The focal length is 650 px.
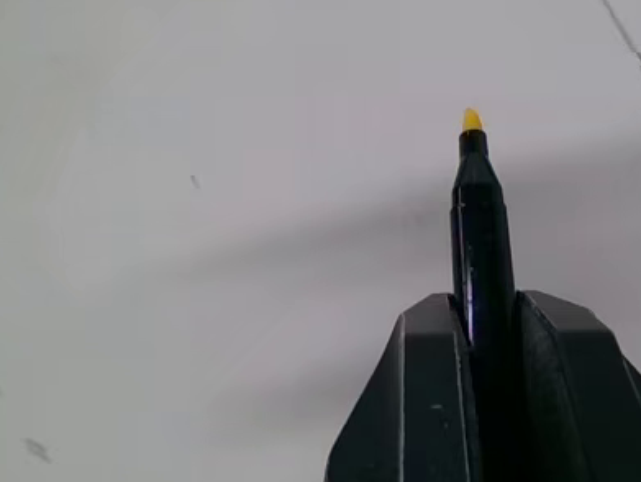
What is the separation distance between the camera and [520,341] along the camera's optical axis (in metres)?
0.085

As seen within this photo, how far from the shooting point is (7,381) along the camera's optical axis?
17.0 cm

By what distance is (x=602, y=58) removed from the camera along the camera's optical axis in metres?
0.247

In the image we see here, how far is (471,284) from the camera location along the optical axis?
3.57 inches

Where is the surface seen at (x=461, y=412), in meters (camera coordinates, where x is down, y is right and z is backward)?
(0.018, 0.014, -0.064)

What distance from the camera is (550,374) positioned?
0.069 m

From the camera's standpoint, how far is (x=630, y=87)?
0.794 feet

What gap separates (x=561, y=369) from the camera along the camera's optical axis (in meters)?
0.066

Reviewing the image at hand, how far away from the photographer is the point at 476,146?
106mm

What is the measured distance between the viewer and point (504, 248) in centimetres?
9.4

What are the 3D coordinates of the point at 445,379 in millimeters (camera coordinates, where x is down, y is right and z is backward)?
(15, 13, -68)
